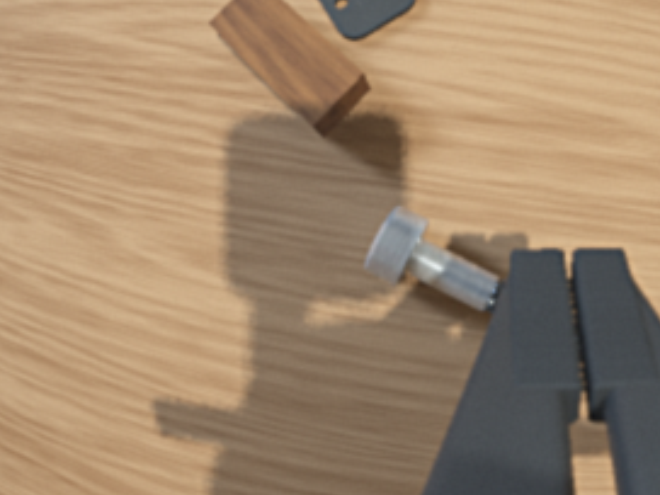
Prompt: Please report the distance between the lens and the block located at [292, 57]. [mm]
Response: 143 mm

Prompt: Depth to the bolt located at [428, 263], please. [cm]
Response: 13 cm

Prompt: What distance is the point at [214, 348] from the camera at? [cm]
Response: 16 cm

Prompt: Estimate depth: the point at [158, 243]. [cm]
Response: 17 cm

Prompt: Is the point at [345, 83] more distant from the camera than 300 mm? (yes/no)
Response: no

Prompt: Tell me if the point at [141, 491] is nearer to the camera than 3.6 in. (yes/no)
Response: no

